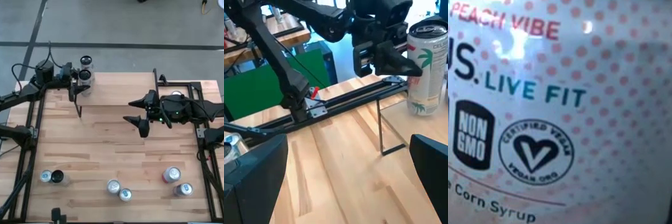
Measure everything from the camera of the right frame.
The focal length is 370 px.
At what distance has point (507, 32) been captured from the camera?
0.055 metres

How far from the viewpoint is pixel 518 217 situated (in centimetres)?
6.6

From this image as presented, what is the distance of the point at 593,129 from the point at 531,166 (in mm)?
12

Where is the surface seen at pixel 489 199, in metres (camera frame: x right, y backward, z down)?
(-0.013, -0.065, 0.016)

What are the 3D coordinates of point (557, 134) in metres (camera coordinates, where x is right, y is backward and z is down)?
(-0.001, -0.060, 0.004)

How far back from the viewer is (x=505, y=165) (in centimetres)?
6.3

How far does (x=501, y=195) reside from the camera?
0.065 metres

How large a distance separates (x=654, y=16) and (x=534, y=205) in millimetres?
36

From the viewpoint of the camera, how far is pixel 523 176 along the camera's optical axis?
6.3 centimetres

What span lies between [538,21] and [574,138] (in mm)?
20

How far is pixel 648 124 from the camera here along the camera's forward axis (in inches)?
2.51

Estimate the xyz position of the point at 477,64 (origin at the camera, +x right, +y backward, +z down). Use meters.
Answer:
(-0.013, -0.058, -0.008)

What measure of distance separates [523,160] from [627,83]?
0.021m

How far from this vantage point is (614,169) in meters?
0.065

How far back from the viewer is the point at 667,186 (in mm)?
76

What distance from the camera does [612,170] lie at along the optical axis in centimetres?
6.5
